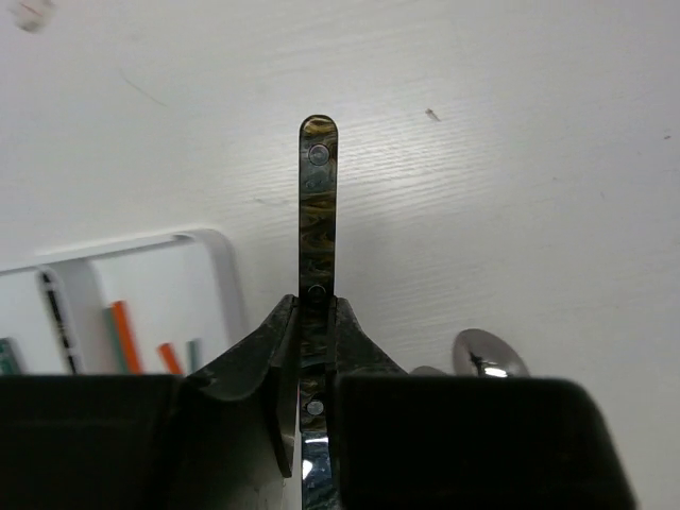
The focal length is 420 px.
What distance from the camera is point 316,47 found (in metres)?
0.254

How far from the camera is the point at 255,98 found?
0.850 ft

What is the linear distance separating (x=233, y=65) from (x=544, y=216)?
0.714 ft

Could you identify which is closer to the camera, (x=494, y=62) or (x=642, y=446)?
(x=494, y=62)

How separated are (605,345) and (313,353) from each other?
0.236 m

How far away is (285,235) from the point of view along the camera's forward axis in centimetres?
27.1

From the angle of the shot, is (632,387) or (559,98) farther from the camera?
(632,387)

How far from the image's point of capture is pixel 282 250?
272mm

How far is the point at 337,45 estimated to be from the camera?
25.3cm

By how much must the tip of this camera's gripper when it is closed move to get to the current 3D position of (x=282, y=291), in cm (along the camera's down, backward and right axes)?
(0.5, -12.7, -2.8)

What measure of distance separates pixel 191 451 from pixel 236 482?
0.068 ft

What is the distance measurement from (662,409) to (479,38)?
0.275 metres

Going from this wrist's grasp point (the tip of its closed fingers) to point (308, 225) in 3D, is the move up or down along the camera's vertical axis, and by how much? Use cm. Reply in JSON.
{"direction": "up", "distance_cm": 2.7}

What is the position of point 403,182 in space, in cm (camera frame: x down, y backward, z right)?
(-4.9, -26.4, 4.5)

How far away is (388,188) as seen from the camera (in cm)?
26.5

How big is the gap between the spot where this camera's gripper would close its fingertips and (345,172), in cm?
13.6

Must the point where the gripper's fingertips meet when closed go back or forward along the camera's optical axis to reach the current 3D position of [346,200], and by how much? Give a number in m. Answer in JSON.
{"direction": "forward", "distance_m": 0.117}

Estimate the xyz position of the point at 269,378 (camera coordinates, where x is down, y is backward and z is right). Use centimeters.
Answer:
(2.2, -7.7, -1.2)

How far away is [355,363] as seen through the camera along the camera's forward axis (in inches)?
3.35

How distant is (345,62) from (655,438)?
32.7cm

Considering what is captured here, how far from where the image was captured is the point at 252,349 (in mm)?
94

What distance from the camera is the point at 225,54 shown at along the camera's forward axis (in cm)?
25.6

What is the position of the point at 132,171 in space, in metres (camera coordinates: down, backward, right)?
(-0.056, -0.267, -0.129)

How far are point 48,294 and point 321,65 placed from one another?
234mm
